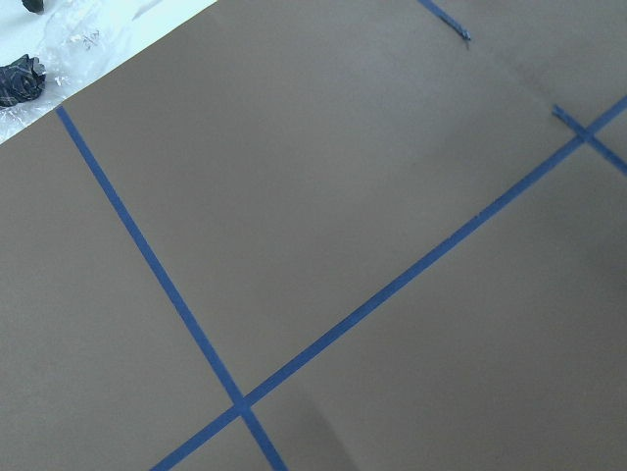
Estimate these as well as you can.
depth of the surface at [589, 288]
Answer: Around 0.384 m
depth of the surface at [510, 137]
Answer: Around 0.440 m
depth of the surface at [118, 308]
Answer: Around 0.428 m
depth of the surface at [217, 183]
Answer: Around 0.461 m
